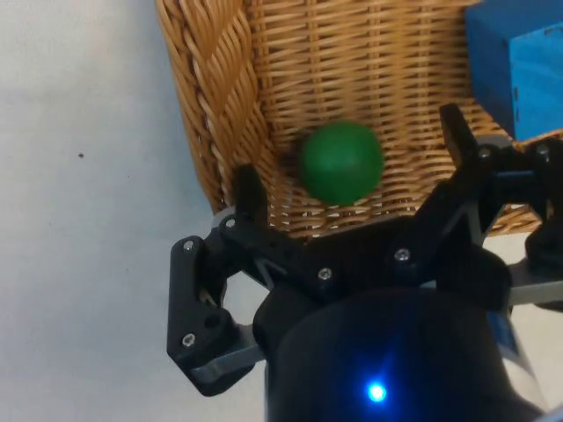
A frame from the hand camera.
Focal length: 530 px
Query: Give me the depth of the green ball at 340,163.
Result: 262 mm
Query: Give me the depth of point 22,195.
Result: 317 mm
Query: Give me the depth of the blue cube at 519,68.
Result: 222 mm
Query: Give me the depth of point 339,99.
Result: 279 mm
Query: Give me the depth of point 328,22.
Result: 257 mm
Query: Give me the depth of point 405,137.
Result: 296 mm
